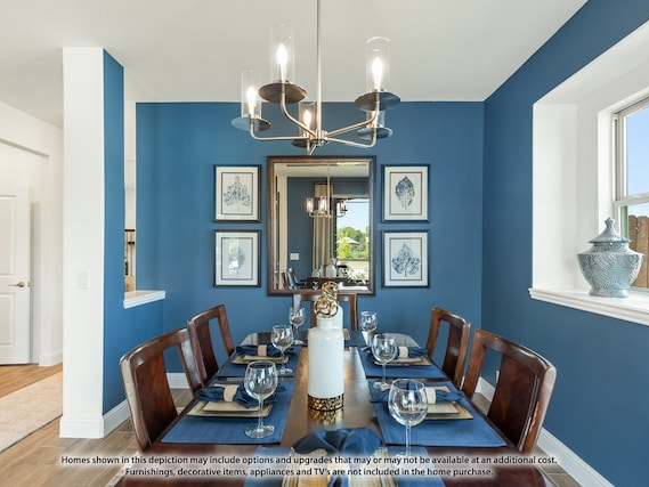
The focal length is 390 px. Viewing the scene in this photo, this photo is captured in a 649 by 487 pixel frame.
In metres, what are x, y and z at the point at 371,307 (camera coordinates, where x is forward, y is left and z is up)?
(3.48, -0.42, -0.57)

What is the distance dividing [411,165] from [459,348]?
204cm

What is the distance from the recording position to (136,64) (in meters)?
2.75

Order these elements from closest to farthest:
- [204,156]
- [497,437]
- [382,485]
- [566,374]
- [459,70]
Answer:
1. [382,485]
2. [497,437]
3. [566,374]
4. [459,70]
5. [204,156]

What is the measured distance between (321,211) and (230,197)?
82 centimetres

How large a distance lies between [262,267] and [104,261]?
1.32 m

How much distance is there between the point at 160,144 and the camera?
3448 millimetres

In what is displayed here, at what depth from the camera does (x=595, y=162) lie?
247cm

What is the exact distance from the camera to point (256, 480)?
33.7 inches

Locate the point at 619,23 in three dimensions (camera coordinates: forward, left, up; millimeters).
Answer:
(1883, -1392, 1040)

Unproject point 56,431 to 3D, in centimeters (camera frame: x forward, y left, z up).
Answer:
(258, 184, -129)

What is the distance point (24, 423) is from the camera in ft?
8.78

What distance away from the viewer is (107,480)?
6.79 feet

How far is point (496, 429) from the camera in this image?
1160 mm

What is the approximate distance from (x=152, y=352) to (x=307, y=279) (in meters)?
2.22

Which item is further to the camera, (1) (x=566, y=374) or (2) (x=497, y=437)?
(1) (x=566, y=374)

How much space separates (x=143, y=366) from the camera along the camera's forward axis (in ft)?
4.03

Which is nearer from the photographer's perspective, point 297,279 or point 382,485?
point 382,485

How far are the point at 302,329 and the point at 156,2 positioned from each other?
7.74 ft

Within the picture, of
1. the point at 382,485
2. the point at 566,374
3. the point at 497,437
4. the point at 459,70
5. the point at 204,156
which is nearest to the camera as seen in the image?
the point at 382,485

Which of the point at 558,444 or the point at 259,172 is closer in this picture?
the point at 558,444

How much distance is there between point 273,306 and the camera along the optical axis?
3.47 metres

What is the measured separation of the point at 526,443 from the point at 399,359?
76 cm
